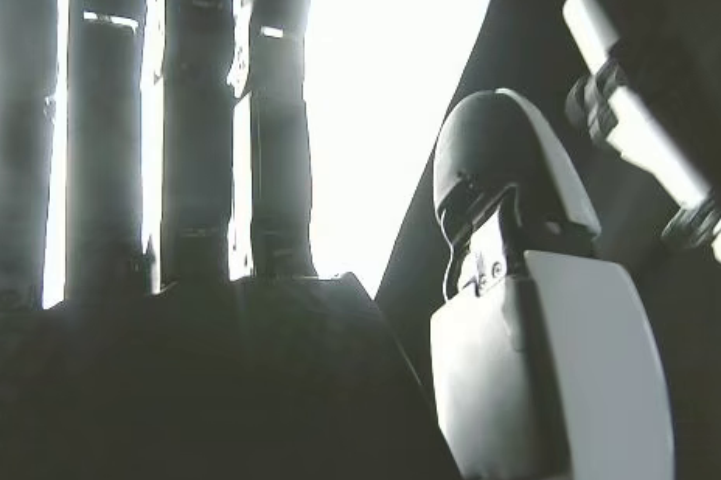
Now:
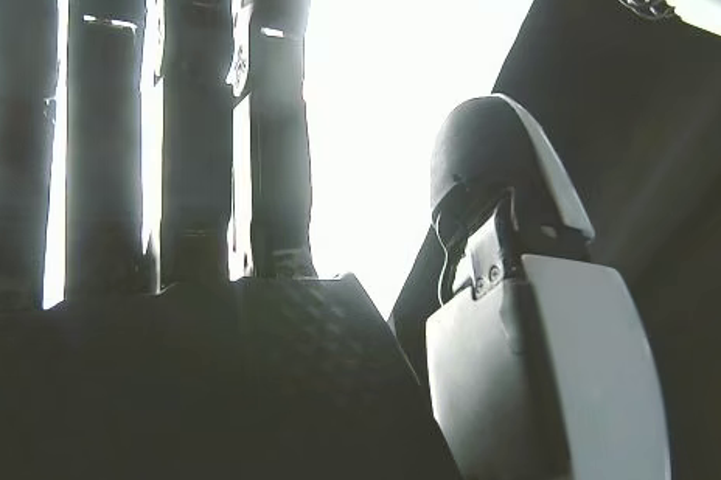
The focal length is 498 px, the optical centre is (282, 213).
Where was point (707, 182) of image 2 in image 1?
[668, 218]
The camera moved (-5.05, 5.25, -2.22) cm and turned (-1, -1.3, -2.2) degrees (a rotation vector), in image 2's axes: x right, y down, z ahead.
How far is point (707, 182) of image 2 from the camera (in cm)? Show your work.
Match in image 1: (668, 218)
Lens distortion: too large to triangulate
Depth by eye ~ 58.4 cm
